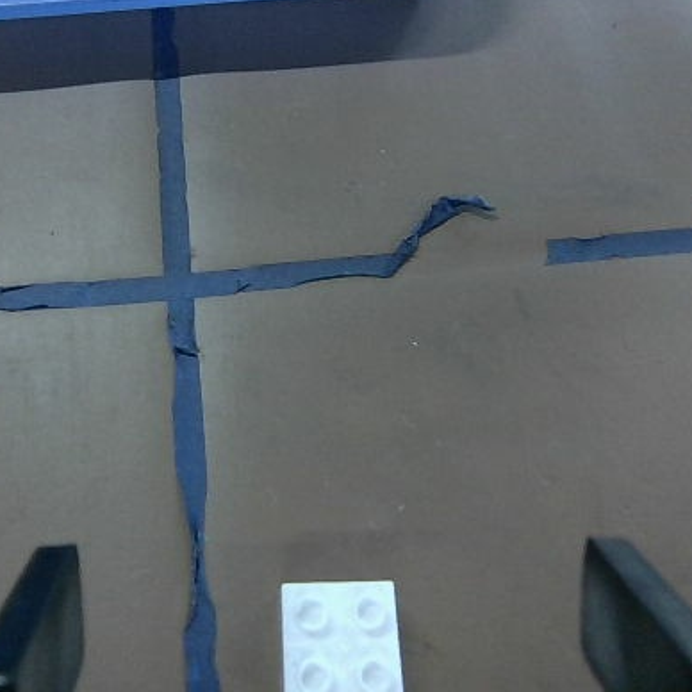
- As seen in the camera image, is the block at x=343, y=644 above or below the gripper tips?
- below
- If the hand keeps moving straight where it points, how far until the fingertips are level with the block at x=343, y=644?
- 5.7cm
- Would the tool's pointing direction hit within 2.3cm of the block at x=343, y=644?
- no
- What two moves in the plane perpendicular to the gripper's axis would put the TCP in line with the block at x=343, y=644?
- right 0.8cm, then down 4.9cm
